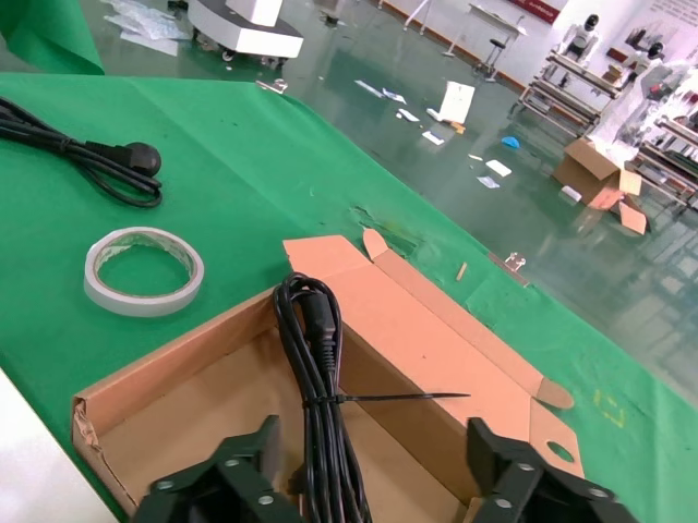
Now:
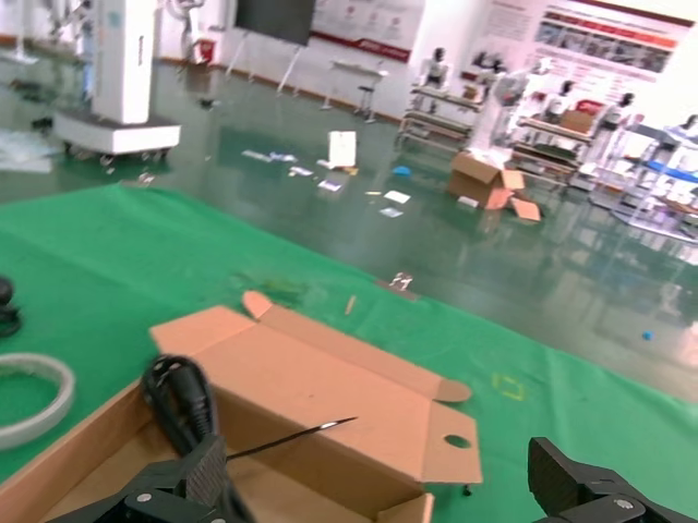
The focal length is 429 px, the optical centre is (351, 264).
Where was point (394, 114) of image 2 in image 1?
[518, 79]
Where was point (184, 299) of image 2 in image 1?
[306, 218]
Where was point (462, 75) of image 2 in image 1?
[610, 52]
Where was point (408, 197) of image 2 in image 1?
[509, 171]
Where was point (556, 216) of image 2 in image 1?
[661, 234]
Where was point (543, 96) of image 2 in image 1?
[696, 98]
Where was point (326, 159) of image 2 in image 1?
[436, 109]
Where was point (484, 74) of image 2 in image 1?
[636, 57]
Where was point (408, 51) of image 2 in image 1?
[557, 11]
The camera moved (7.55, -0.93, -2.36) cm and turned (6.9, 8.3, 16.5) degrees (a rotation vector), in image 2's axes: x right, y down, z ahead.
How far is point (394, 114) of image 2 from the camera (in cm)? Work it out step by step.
Match in image 1: (518, 79)
Lens distortion: small
Corrected for the turn = (518, 79) rotated by (-6.9, -8.3, -16.5) degrees = (398, 115)
Disparity in x = 398 - 394 = 4 px, too small to triangulate
Depth by eye ≈ 712.7 cm
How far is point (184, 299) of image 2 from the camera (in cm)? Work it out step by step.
Match in image 1: (306, 218)
Lens distortion: small
Corrected for the turn = (306, 218) rotated by (-6.9, -8.3, -16.5) degrees = (239, 293)
Disparity in x = 239 - 184 = 55 px
Pixels from centre = 239 - 351 = -112 px
Depth = (focal length * move right - pixels from centre * move ahead) / disparity = (429 * 7.55 - (-112) * (-2.36)) / 55 = (3238.95 - 264.32) / 55 = 2974.63 / 55 = 54.1 cm
